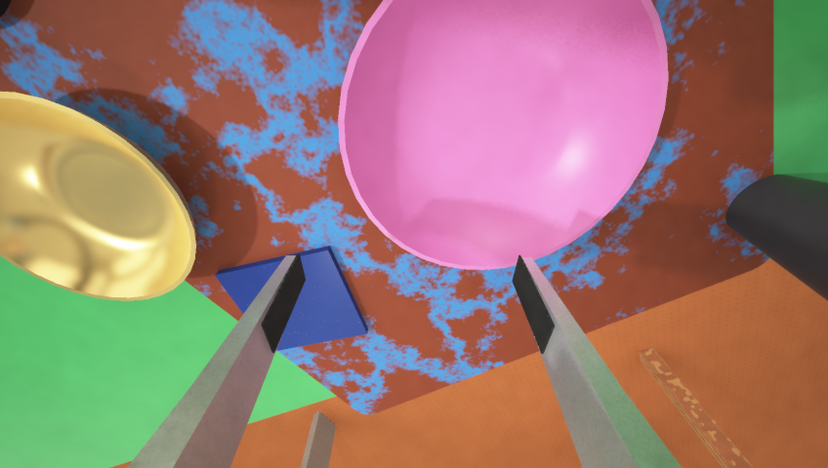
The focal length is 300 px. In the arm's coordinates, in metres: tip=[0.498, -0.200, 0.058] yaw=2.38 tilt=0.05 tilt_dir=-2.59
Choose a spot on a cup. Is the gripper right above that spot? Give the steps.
Cup: at (787, 225)
Spot straight below the gripper: (408, 203)
Offset right in the picture ≈ 0.228 m
Offset up in the picture ≈ -0.003 m
Picture right, in the arm's axes = (cos(yaw), sin(yaw)) = (cos(2.38), sin(2.38)) = (-0.724, 0.690)
Picture up, in the arm's axes = (-sin(yaw), cos(yaw)) = (-0.690, -0.724)
Move = offset right × picture right + offset up × picture up = 0.228 × (-0.724, 0.690) + (-0.003) × (-0.690, -0.724) = (-0.163, 0.159) m
Target = tip + move = (0.498, -0.200) + (-0.163, 0.159) = (0.335, -0.041) m
Length of the move = √((-0.163)² + 0.159²) = 0.228 m
Lined up (within 0.02 m)? 0.228 ≥ 0.02, so no
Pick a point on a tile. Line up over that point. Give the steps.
Tile: at (315, 304)
Spot straight below the gripper: (408, 203)
Offset right in the picture ≈ -0.077 m
Offset up in the picture ≈ -0.099 m
Picture right, in the arm's axes = (cos(yaw), sin(yaw)) = (cos(2.38), sin(2.38)) = (-0.724, 0.690)
Picture up, in the arm's axes = (-sin(yaw), cos(yaw)) = (-0.690, -0.724)
Move = offset right × picture right + offset up × picture up = -0.077 × (-0.724, 0.690) + (-0.099) × (-0.690, -0.724) = (0.124, 0.019) m
Target = tip + move = (0.498, -0.200) + (0.124, 0.019) = (0.622, -0.181) m
Length of the move = √(0.124² + 0.019²) = 0.125 m
Lined up already (within 0.02 m)? 0.125 ≥ 0.02, so no
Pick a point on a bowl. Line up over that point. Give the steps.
Bowl: at (499, 121)
Spot straight below the gripper: (408, 203)
Offset right in the picture ≈ 0.054 m
Offset up in the picture ≈ 0.049 m
Picture right, in the arm's axes = (cos(yaw), sin(yaw)) = (cos(2.38), sin(2.38)) = (-0.724, 0.690)
Picture up, in the arm's axes = (-sin(yaw), cos(yaw)) = (-0.690, -0.724)
Move = offset right × picture right + offset up × picture up = 0.054 × (-0.724, 0.690) + 0.049 × (-0.690, -0.724) = (-0.073, 0.002) m
Target = tip + move = (0.498, -0.200) + (-0.073, 0.002) = (0.425, -0.198) m
Length of the move = √((-0.073)² + 0.002²) = 0.073 m
Lined up already (within 0.02 m)? 0.073 ≥ 0.02, so no
